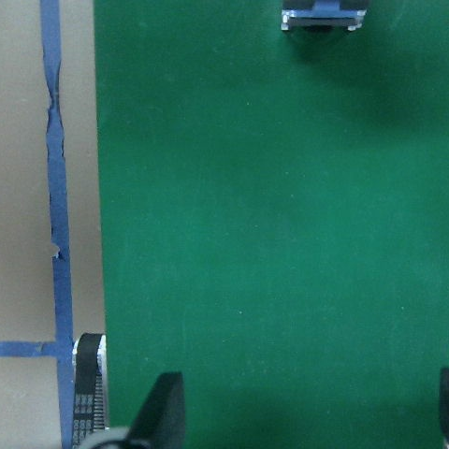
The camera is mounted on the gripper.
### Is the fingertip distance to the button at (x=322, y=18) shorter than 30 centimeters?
yes

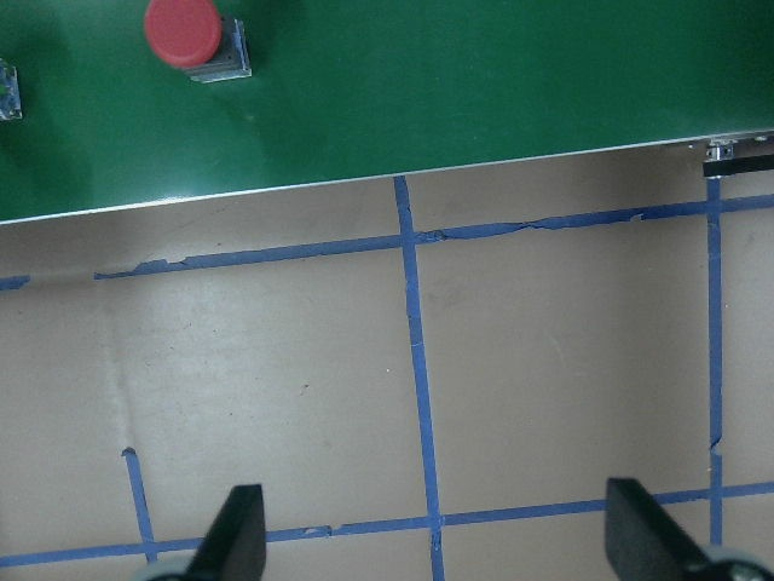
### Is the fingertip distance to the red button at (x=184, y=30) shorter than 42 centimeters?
yes

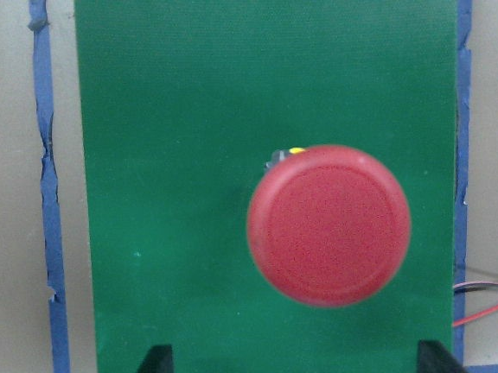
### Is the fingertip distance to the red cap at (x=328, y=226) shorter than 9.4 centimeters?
yes

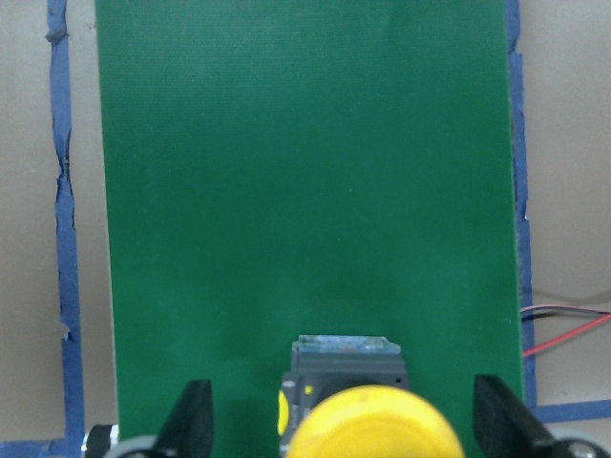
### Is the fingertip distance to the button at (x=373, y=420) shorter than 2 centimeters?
no

